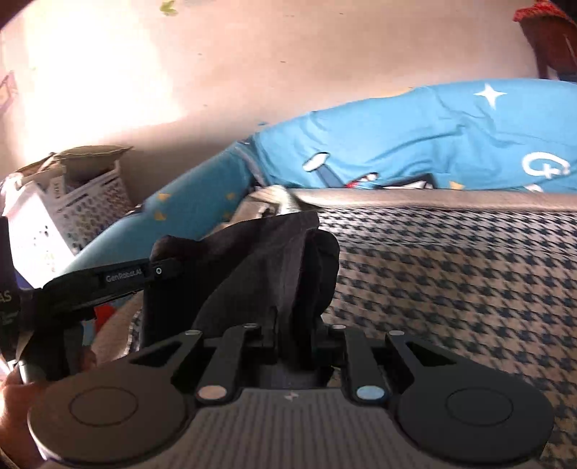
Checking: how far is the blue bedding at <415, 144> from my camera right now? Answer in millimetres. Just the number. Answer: 364
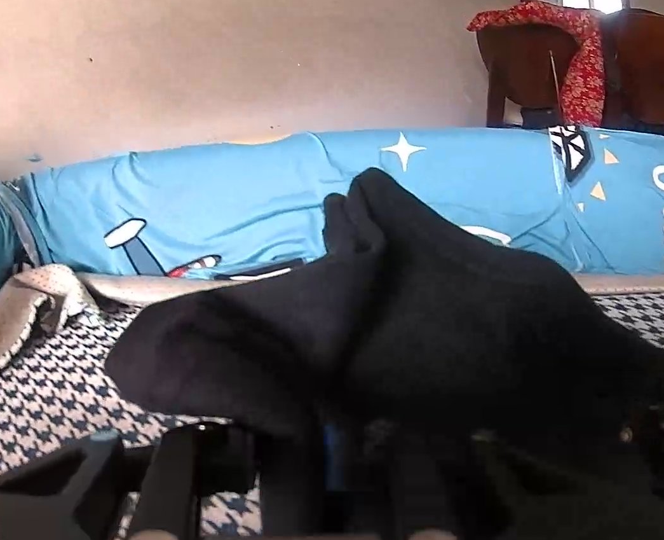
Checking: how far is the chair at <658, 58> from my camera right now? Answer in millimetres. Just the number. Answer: 981
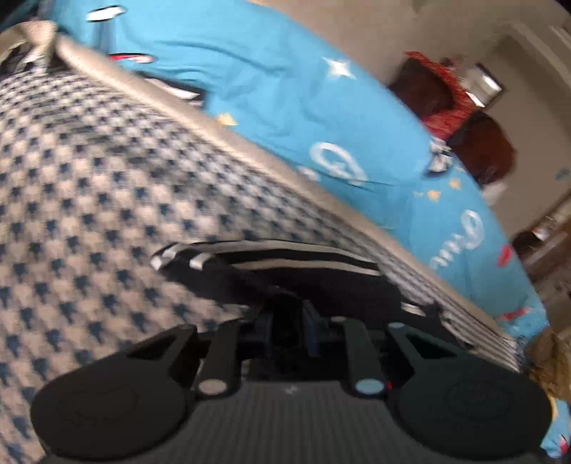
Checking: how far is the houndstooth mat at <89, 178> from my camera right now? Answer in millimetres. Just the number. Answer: 165
